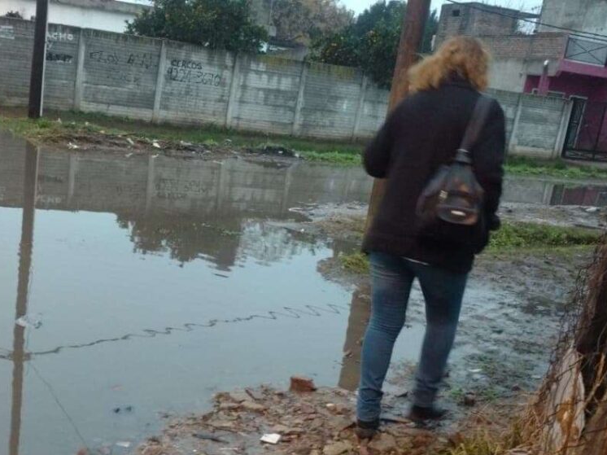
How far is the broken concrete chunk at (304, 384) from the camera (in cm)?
452.0
